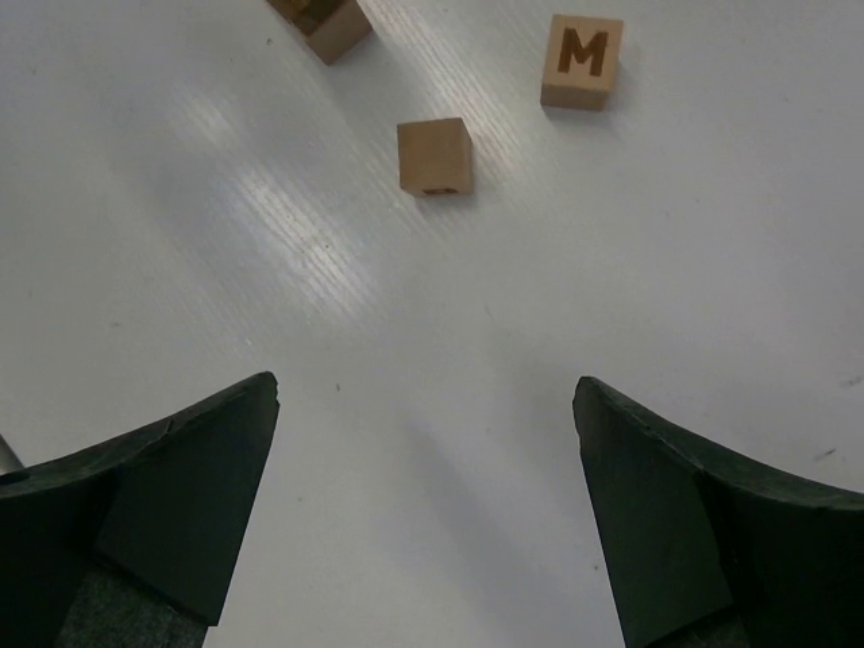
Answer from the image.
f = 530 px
Horizontally, the lettered block at (583, 50) is offset from the gripper to the right.
From the end effector fingertips to the plain wood cube at (436, 158) it is 12.6 cm.
The approach-axis offset between the TCP and the lettered block at (583, 50) is 14.9 cm.
